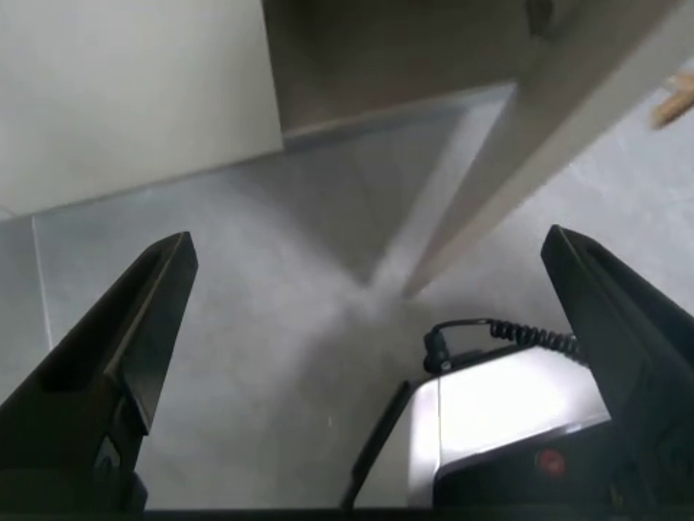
**Would you say the floor at pixel (310,290) sits under 400 mm away from the camera?**
no

**Can you tell how far point (96,267) is from the camera?**
733 mm

**Does point (35,155) fall at a range of less than 800 mm from the camera?**
yes

**How far back from the lens is point (398,248)?**
787 mm

